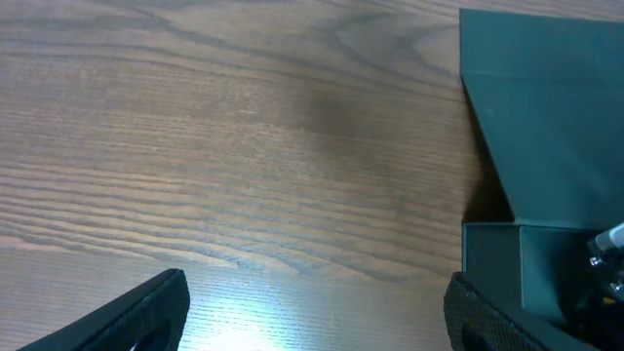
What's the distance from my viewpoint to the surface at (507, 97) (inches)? It's roughly 13 in from the lens.
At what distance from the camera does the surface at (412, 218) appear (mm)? Close to 320 mm.
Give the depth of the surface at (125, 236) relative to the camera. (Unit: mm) Approximately 305 mm.
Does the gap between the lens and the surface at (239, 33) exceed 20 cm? Yes
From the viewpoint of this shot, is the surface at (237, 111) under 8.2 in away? No
